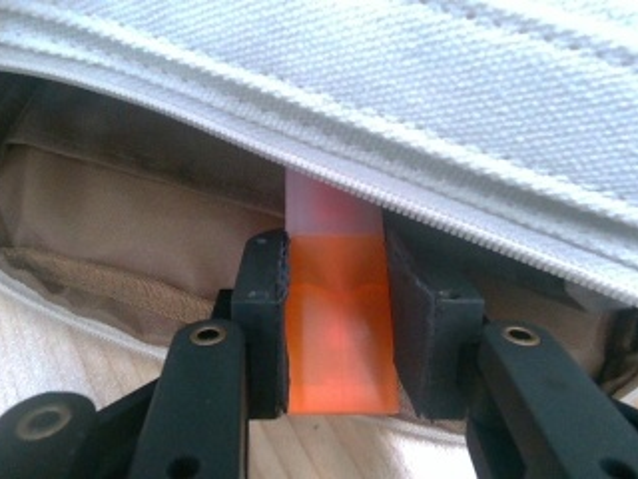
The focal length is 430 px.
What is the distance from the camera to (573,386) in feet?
0.189

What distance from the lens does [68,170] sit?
13.3 cm

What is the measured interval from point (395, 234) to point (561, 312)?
2.58 inches

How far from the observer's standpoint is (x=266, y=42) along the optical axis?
0.215ft

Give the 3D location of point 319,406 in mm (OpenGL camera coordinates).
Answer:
(0, -31, -80)

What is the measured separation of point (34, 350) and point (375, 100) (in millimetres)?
120

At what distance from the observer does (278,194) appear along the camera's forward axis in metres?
0.133

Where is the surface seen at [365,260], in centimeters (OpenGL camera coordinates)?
(0.9, -0.4, -8.9)

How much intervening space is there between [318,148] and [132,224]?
0.279 ft

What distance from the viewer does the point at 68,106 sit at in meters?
0.138

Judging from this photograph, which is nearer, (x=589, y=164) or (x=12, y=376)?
(x=589, y=164)

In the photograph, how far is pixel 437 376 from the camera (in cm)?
7.2

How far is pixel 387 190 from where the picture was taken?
0.064 metres

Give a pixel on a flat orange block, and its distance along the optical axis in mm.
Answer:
(335, 320), 84 mm

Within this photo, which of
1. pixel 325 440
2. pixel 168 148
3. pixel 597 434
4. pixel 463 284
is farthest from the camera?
pixel 168 148

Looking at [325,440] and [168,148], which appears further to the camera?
[168,148]

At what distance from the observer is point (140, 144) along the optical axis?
136 millimetres

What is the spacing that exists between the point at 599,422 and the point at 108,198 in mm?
130
